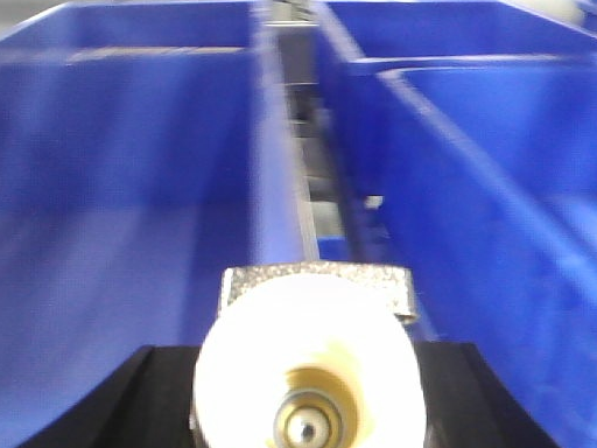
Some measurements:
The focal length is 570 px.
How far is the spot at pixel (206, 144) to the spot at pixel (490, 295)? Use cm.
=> 33.7
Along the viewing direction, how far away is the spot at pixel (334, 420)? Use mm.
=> 96
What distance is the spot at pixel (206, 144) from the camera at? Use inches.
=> 23.4
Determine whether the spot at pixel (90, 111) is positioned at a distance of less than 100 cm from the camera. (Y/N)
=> Y
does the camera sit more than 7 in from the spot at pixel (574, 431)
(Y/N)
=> Y
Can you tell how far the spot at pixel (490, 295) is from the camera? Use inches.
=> 14.7
